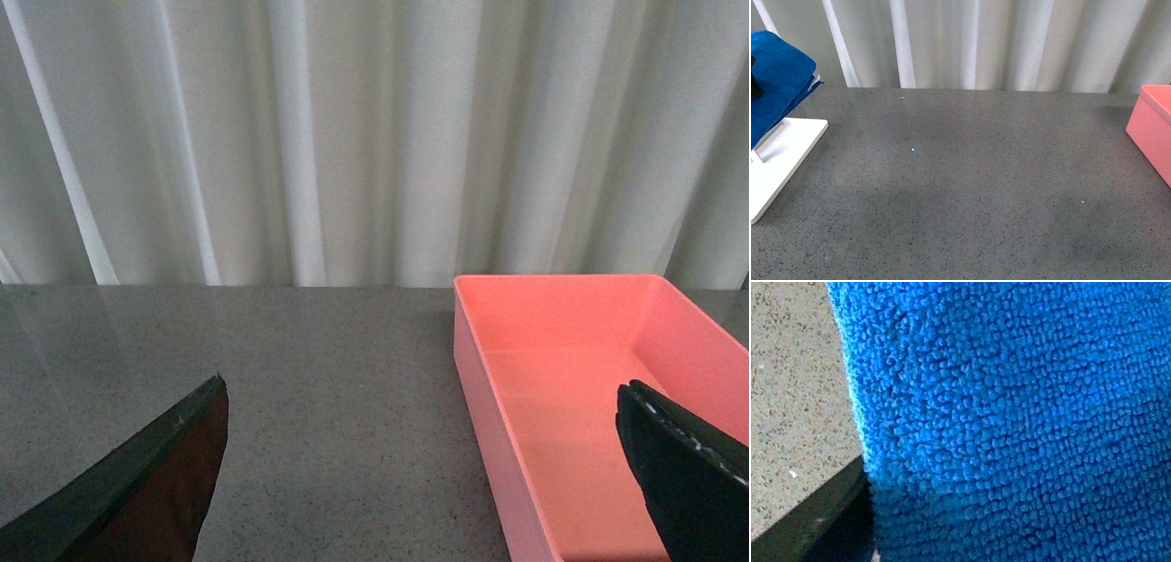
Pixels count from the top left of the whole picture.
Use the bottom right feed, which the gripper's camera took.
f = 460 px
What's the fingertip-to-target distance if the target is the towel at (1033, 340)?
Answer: Distance is 1.3 inches.
